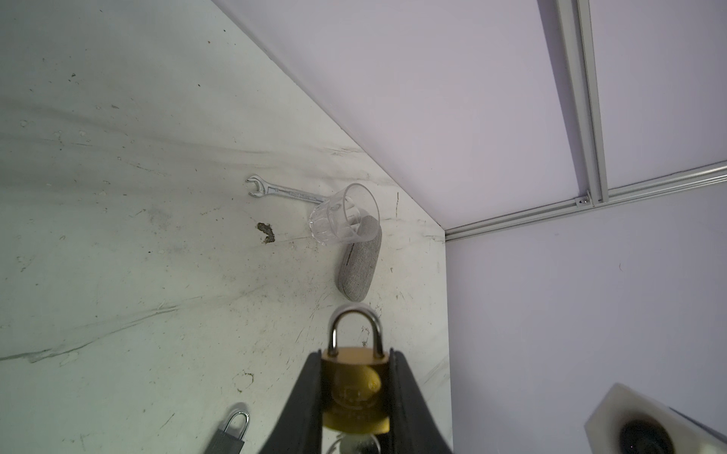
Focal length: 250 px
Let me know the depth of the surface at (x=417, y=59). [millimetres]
429 millimetres.

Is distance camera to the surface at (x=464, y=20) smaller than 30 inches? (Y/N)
Y.

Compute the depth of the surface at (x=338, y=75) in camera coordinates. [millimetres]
469 millimetres.

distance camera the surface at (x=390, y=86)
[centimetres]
47.2 centimetres.

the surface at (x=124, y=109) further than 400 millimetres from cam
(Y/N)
N.

